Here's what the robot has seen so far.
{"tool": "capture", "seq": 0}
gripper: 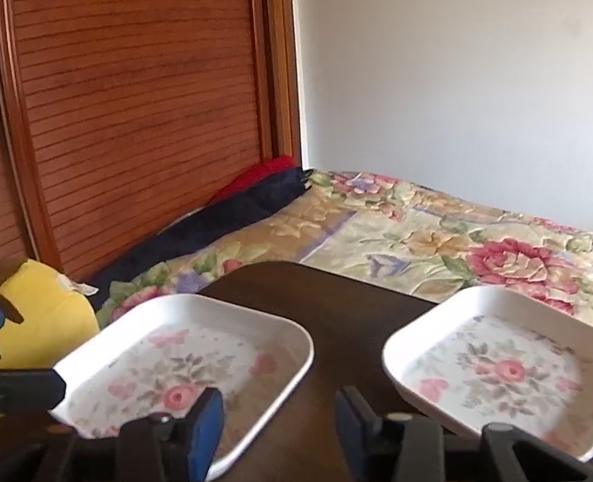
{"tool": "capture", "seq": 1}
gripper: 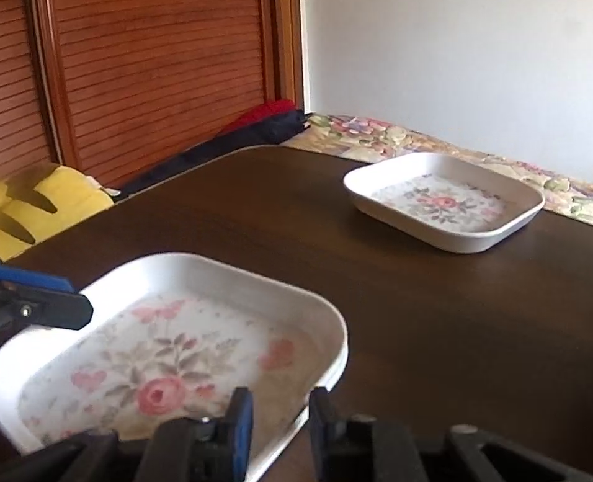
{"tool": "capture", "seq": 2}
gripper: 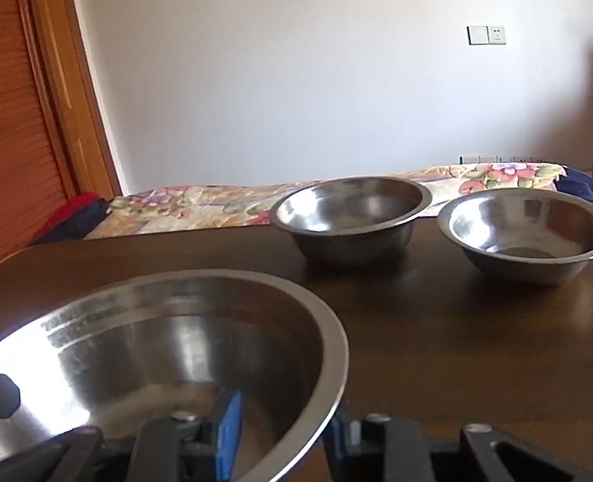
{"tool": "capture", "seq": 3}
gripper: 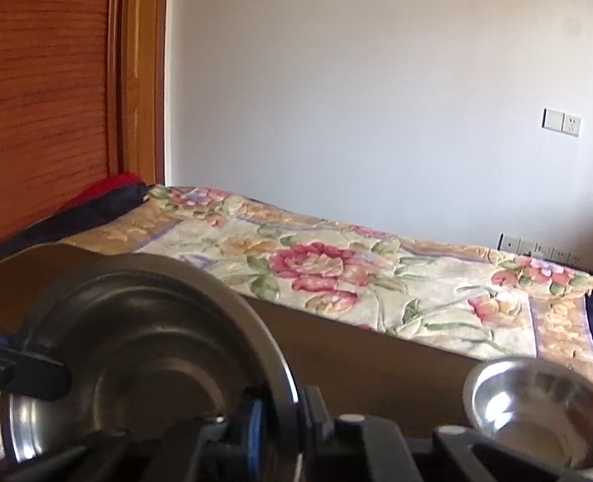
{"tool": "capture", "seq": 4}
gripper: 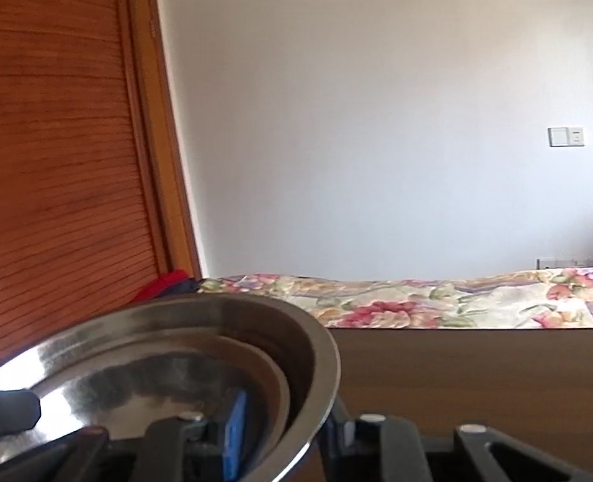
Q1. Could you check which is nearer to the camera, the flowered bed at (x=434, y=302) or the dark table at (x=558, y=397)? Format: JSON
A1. {"estimate": "dark table"}

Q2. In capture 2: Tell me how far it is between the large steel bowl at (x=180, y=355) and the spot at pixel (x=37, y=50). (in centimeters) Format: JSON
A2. {"estimate_cm": 137.6}

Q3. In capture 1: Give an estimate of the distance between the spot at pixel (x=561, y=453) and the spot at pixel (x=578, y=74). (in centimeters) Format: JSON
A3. {"estimate_cm": 193.6}

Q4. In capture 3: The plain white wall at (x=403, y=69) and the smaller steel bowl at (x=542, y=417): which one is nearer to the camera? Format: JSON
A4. {"estimate": "smaller steel bowl"}

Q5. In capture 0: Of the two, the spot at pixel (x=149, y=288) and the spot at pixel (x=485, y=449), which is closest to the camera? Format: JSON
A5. {"estimate": "spot at pixel (x=485, y=449)"}

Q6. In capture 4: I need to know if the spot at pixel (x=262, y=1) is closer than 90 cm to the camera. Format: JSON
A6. {"estimate": false}

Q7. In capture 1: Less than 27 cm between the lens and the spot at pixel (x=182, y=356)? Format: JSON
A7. {"estimate": true}

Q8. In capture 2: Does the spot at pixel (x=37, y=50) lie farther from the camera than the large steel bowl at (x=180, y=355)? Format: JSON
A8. {"estimate": true}

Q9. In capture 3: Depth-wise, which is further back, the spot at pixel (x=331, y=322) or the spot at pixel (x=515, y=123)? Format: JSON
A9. {"estimate": "spot at pixel (x=515, y=123)"}

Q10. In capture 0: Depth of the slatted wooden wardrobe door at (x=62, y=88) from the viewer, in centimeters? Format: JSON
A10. {"estimate_cm": 72.2}

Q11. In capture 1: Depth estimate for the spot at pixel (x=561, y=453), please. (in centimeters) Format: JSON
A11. {"estimate_cm": 16.4}

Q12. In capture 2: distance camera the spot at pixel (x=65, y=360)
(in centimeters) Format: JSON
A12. {"estimate_cm": 17.8}

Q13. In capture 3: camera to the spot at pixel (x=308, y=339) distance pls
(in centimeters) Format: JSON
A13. {"estimate_cm": 40.0}

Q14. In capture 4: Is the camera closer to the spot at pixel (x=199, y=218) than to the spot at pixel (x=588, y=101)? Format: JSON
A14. {"estimate": false}

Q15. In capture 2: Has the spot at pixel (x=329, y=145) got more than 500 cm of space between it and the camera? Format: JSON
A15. {"estimate": false}

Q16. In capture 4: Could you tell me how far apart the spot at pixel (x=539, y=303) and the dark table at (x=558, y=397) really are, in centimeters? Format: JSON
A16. {"estimate_cm": 91.5}

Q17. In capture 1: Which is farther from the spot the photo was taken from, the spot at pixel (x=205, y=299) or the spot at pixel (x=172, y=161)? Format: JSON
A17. {"estimate": "spot at pixel (x=172, y=161)"}

